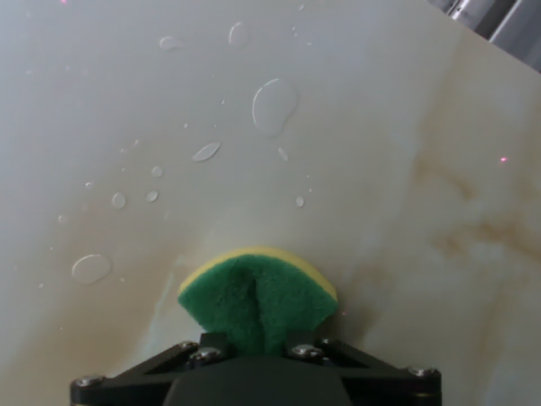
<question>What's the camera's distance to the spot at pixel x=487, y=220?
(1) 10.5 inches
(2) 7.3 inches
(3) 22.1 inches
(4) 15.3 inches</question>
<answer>1</answer>
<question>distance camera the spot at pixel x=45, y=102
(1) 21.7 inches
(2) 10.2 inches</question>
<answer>2</answer>
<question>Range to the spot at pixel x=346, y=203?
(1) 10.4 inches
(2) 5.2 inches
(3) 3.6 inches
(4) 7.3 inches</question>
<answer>1</answer>
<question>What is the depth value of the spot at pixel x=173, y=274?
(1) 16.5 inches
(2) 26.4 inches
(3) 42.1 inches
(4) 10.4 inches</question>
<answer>4</answer>
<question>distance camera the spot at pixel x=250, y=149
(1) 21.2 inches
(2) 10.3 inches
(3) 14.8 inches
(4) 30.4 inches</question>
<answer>2</answer>
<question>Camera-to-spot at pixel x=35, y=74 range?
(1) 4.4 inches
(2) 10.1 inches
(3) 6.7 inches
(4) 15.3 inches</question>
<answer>2</answer>
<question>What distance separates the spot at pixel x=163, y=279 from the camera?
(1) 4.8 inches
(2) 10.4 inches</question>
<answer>2</answer>
